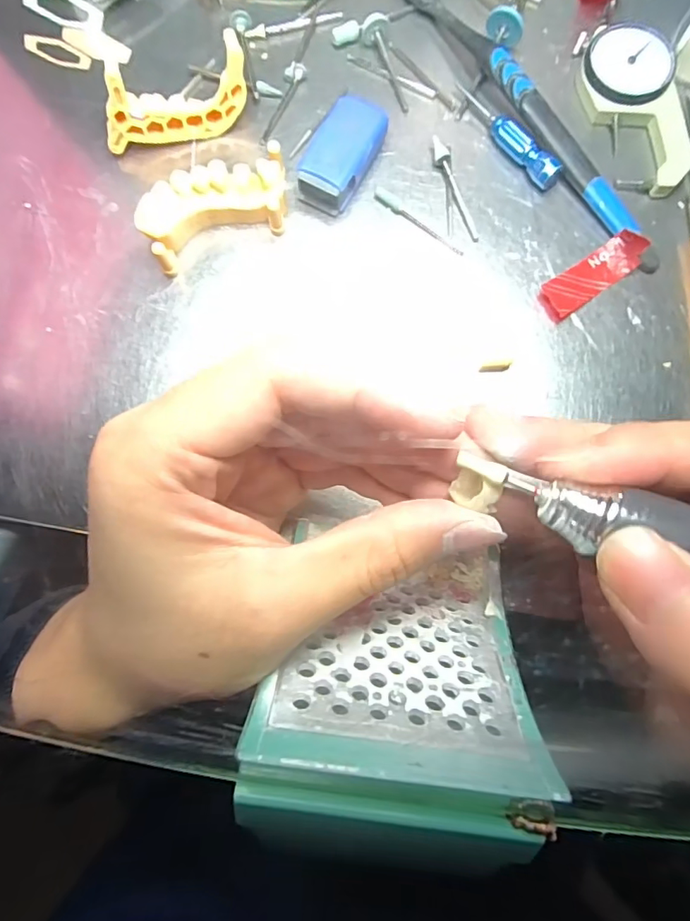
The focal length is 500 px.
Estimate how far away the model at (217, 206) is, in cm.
20.3
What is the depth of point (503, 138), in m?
0.210
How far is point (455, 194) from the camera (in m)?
0.210
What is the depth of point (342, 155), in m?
0.200
